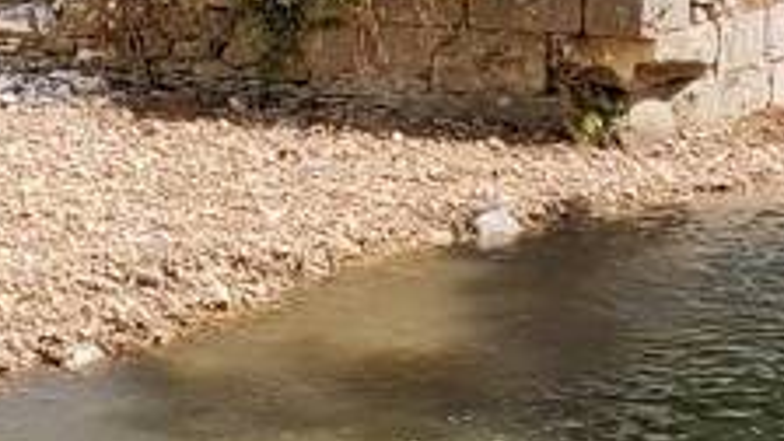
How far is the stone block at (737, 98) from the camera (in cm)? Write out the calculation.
Endpoints: (712, 103), (771, 84)
Physical span ~ 30.8 cm
Apparent span = sqrt((771 - 712)**2 + (103 - 84)**2) = 62 px
Focal length ~ 2850 px
Depth = focal length * physical span / apparent span = 2850 * 30.8 / 62 = 1415.8 cm
